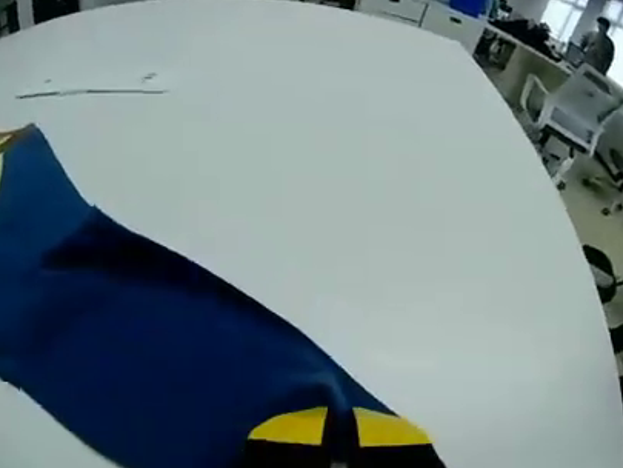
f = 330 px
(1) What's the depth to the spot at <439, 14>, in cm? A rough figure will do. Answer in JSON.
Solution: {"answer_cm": 158}
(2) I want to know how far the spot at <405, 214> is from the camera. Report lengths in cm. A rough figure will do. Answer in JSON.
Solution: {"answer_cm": 22}
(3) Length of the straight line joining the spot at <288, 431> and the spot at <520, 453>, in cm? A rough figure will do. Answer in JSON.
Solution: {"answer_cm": 14}
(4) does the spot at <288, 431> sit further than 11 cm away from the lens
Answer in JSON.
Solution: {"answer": false}
